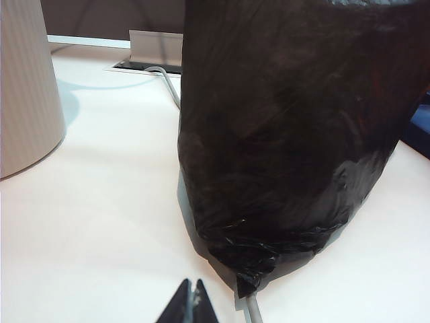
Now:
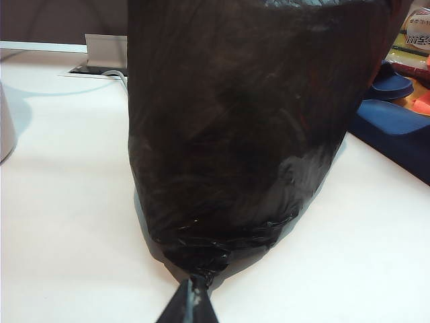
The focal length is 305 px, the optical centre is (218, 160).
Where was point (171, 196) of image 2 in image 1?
[221, 194]
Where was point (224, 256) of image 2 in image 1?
[272, 258]
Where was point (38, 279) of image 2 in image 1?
[88, 266]
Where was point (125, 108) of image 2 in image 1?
[167, 104]
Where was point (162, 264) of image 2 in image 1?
[206, 260]
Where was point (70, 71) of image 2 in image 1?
[114, 66]
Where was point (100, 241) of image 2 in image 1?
[146, 233]
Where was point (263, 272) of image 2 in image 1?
[309, 277]
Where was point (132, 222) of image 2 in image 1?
[176, 217]
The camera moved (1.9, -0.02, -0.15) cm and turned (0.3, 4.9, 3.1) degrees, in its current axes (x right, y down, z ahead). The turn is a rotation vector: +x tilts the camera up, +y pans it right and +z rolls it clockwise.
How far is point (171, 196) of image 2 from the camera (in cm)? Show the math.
Match in image 1: (221, 194)
Lens distortion: small
Corrected for the turn = (221, 194) rotated by (-0.3, -4.9, -3.1) degrees = (197, 196)
Disparity in x = 197 − 171 = 26 px
Pixels from centre = 197 − 218 = -21 px
Depth = (focal length × move right − pixels from centre × move ahead) / disparity = (305 × 1.9 − (-21) × (-0.15)) / 26 = (579.5 − 3.15) / 26 = 576.35 / 26 = 22.2 cm
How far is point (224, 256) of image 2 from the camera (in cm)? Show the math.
Match in image 1: (272, 258)
Lens distortion: small
Corrected for the turn = (272, 258) rotated by (-0.3, -4.9, -3.1) degrees = (251, 256)
Disparity in x = 251 − 224 = 27 px
Pixels from centre = 251 − 218 = 33 px
Depth = (focal length × move right − pixels from centre × move ahead) / disparity = (305 × 1.9 − 33 × (-0.15)) / 27 = (579.5 − (-4.95)) / 27 = 584.45 / 27 = 21.6 cm
